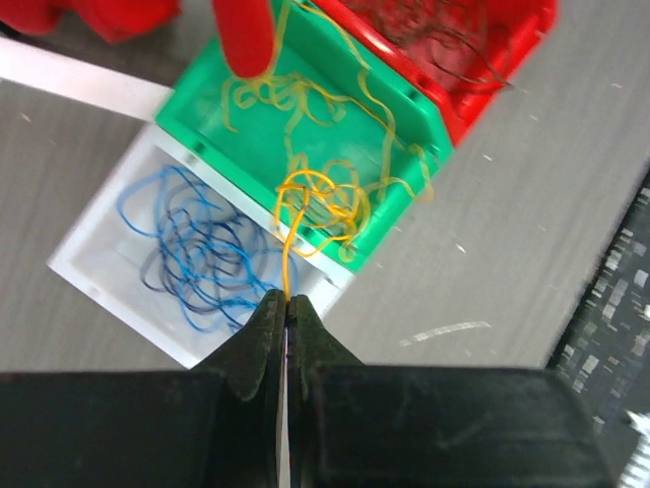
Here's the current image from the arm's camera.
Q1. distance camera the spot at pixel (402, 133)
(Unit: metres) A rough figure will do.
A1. Looks like 0.33 metres.

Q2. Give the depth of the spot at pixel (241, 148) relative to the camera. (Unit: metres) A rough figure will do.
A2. Around 0.35 metres.

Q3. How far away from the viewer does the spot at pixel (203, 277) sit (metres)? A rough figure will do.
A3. That's 0.36 metres.

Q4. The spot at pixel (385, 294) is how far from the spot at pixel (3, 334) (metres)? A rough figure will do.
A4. Close to 0.33 metres.

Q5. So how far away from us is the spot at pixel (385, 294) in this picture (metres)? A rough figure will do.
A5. It's 0.38 metres away.

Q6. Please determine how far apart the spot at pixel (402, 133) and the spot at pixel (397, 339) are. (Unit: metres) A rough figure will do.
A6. Approximately 0.17 metres.

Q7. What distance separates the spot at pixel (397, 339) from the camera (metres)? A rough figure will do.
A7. 0.39 metres or so.

